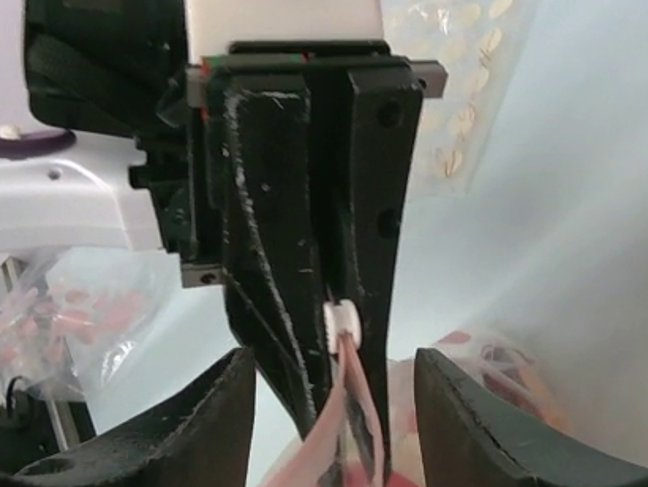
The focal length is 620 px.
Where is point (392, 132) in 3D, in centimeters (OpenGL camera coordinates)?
(1.9, 3.0, -17.0)

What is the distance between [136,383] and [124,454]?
56.8 cm

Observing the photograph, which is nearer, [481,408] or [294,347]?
[481,408]

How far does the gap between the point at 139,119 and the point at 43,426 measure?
1.635 ft

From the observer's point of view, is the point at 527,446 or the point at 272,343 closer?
the point at 527,446

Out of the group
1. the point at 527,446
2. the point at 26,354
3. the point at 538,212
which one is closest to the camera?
the point at 527,446

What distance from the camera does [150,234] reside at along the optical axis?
0.298 meters

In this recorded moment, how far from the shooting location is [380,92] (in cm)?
16.4

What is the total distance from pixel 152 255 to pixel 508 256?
39.2 cm

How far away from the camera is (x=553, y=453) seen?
8.0 centimetres

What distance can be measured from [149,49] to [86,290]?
52.6cm

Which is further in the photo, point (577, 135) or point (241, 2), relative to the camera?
point (577, 135)

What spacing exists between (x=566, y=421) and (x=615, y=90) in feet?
0.882

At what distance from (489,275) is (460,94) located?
187 millimetres

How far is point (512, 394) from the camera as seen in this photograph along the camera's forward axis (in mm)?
420

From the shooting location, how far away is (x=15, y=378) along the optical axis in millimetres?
657

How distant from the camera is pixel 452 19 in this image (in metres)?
0.610

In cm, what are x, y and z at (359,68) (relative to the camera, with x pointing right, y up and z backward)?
(1.0, 4.7, -16.8)

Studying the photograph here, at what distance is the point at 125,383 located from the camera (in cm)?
62.1

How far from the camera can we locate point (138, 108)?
0.800 feet

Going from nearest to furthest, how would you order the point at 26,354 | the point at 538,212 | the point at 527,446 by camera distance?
the point at 527,446
the point at 538,212
the point at 26,354

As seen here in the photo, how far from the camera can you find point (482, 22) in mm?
589

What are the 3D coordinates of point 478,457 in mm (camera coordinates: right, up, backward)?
(22, -31, -86)
